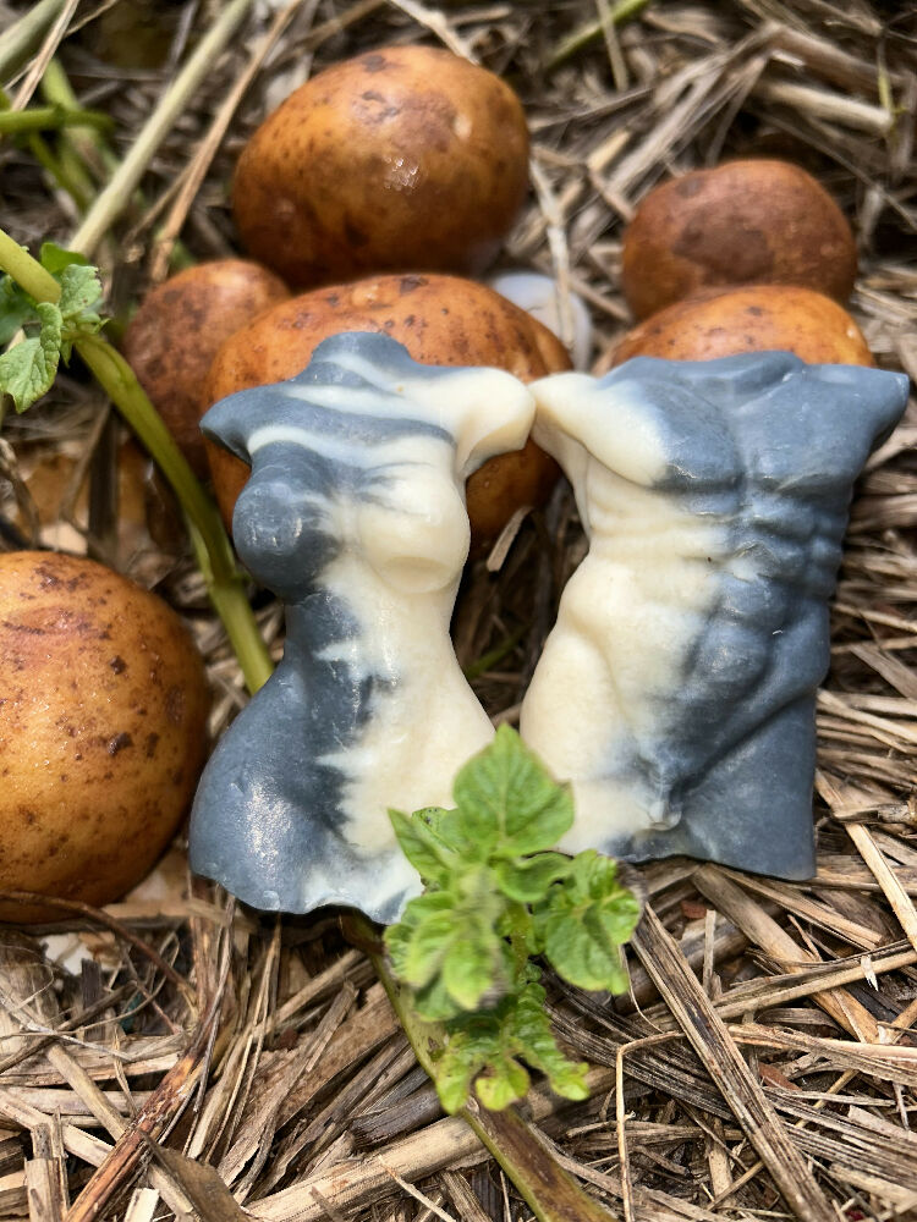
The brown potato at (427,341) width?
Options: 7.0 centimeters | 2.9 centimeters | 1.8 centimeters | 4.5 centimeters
4.5 centimeters
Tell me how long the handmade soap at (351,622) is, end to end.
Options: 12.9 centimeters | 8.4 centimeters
8.4 centimeters
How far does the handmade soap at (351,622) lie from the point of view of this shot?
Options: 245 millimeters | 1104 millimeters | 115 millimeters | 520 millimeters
245 millimeters
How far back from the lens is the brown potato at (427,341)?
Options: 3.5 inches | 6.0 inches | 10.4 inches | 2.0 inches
10.4 inches
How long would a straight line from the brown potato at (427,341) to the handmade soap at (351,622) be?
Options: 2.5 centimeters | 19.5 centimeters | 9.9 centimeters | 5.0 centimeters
5.0 centimeters
